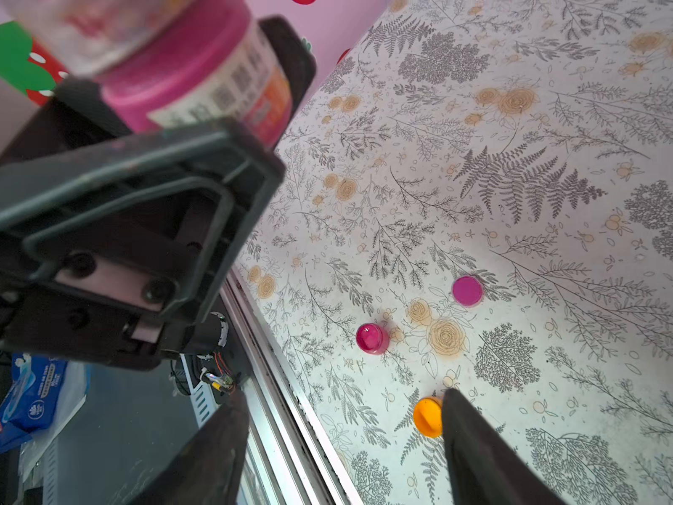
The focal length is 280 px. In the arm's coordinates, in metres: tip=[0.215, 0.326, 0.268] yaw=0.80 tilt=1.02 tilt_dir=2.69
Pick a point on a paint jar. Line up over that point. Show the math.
Paint jar: pixel (371, 335)
Spot straight below the gripper: (451, 408)
Gap right in the picture ≈ -0.075 m
Gap up in the picture ≈ 0.069 m
Picture right, in the arm's axes = (cos(yaw), sin(yaw)) = (cos(0.80), sin(0.80)) = (0.697, 0.717)
Picture up, in the arm's axes = (-sin(yaw), cos(yaw)) = (-0.717, 0.697)
Move = gap right * picture right + gap up * picture up = -0.075 * (0.697, 0.717) + 0.069 * (-0.717, 0.697) = (-0.102, -0.006) m
New position = tip + move = (0.215, 0.326) + (-0.102, -0.006) = (0.113, 0.320) m
Distance to move = sqrt((-0.102)^2 + (-0.006)^2) = 0.102 m
Lined up before moving (within 0.02 m)? 0.102 >= 0.02, so no
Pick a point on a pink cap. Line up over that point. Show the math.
Pink cap: pixel (466, 290)
Spot straight below the gripper: (451, 408)
Gap right in the picture ≈ 0.036 m
Gap up in the picture ≈ 0.110 m
Picture right, in the arm's axes = (cos(yaw), sin(yaw)) = (cos(0.80), sin(0.80)) = (0.697, 0.717)
Picture up, in the arm's axes = (-sin(yaw), cos(yaw)) = (-0.717, 0.697)
Move = gap right * picture right + gap up * picture up = 0.036 * (0.697, 0.717) + 0.110 * (-0.717, 0.697) = (-0.054, 0.102) m
New position = tip + move = (0.215, 0.326) + (-0.054, 0.102) = (0.161, 0.428) m
Distance to move = sqrt((-0.054)^2 + 0.102^2) = 0.115 m
Lined up before moving (within 0.02 m)? 0.115 >= 0.02, so no
